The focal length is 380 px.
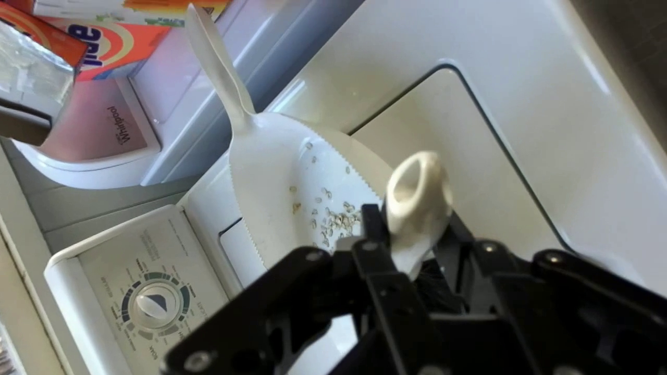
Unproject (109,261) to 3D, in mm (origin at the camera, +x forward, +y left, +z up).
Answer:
(557, 331, -105)

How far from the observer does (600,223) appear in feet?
0.897

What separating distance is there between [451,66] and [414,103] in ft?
0.147

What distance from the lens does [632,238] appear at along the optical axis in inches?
10.38

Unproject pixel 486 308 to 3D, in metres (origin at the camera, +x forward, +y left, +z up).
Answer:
(0.108, -0.042, -0.034)

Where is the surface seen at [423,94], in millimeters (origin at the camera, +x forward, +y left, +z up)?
(334, -76, 83)

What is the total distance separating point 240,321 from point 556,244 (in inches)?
11.02

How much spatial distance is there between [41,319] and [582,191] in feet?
2.860

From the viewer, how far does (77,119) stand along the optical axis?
586mm

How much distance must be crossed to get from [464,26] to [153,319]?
54.3cm

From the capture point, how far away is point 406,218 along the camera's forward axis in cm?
14.9

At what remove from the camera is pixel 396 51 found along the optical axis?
0.339 m

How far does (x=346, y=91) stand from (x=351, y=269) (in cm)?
28.8

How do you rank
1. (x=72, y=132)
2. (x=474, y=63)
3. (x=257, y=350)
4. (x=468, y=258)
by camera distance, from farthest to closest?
(x=72, y=132) → (x=474, y=63) → (x=468, y=258) → (x=257, y=350)

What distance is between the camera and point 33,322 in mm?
697

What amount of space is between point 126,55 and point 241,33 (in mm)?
211

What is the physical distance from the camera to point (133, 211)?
87.4 cm

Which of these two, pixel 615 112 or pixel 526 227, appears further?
pixel 526 227

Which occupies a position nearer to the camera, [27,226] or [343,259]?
[343,259]

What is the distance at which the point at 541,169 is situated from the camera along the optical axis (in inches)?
11.36

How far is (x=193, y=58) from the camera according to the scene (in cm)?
52.3

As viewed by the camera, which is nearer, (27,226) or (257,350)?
(257,350)

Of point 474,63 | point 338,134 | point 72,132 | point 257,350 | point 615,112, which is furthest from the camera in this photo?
point 72,132
